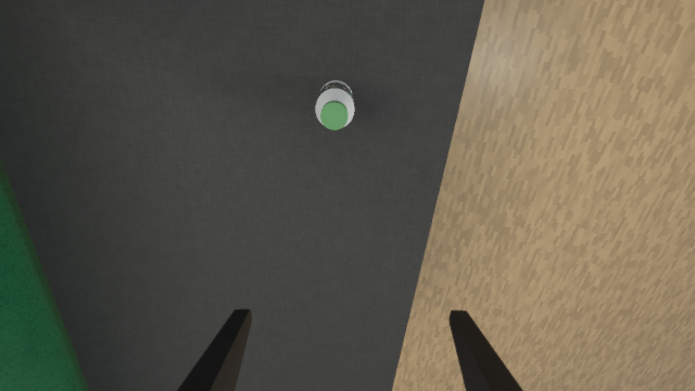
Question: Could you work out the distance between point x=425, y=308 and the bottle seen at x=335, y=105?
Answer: 1.55 meters

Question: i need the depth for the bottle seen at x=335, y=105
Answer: 0.36 meters

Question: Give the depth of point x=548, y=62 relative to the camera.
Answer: 1.19 meters

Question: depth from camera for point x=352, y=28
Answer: 0.43 meters

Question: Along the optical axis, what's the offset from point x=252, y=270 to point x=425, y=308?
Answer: 1.11 meters

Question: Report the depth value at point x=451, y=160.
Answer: 1.35 meters

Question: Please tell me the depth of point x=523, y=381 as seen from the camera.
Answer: 1.97 meters

